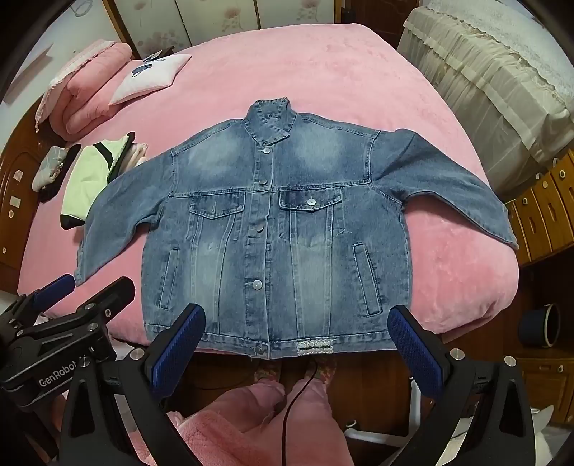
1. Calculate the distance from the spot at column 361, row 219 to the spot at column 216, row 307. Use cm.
36.2
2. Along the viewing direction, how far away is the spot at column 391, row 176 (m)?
0.503
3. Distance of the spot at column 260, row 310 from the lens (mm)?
420
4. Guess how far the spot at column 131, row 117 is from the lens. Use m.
0.712
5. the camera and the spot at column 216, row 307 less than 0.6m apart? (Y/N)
Y
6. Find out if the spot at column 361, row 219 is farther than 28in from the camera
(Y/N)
N
